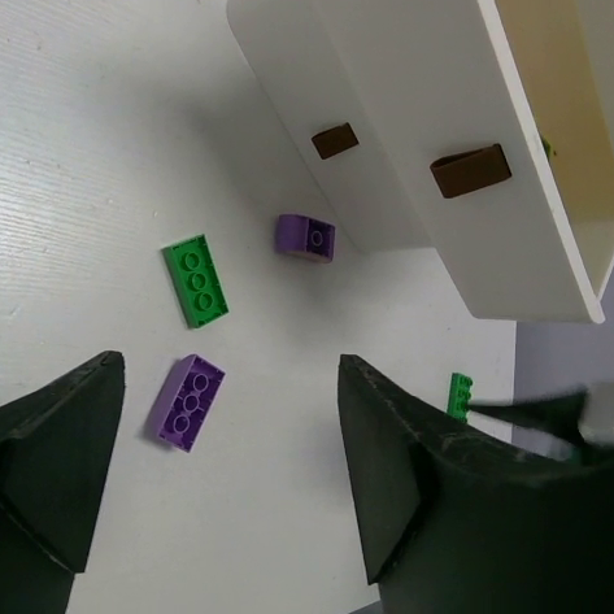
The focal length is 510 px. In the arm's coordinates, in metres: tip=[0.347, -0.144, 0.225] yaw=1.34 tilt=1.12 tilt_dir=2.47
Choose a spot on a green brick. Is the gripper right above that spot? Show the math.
Green brick: at (188, 260)
Going straight down, the gripper lands at: (11, 350)
Error right in the image ≈ 0.119 m
Error up in the image ≈ 0.065 m
Image right, in the arm's axes = (cos(yaw), sin(yaw)) = (cos(1.34), sin(1.34)) = (0.229, 0.973)
Image up, in the arm's axes = (-sin(yaw), cos(yaw)) = (-0.973, 0.229)
Move = error right × image right + error up × image up = 0.119 × (0.229, 0.973) + 0.065 × (-0.973, 0.229) = (-0.036, 0.131) m
New position = tip + move = (0.347, -0.144) + (-0.036, 0.131) = (0.311, -0.013) m
Length of the move = √((-0.036)² + 0.131²) = 0.136 m
Lined up (within 0.02 m)? 0.136 ≥ 0.02, so no
